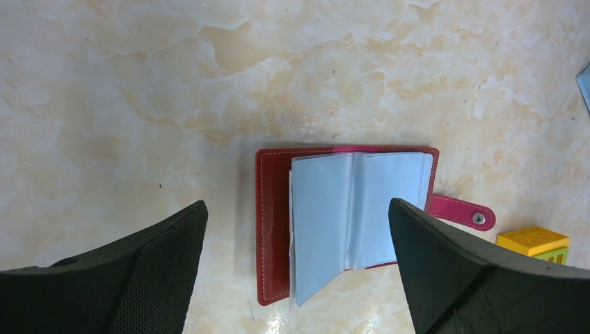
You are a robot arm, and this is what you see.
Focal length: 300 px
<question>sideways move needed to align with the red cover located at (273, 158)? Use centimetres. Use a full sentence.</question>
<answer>The left/right gap between the gripper fingers and the red cover located at (273, 158) measures 2cm to the left.</answer>
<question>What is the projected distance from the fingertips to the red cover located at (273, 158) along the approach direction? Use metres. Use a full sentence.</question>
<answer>To be level with the red cover located at (273, 158), the gripper must still advance 0.05m.</answer>
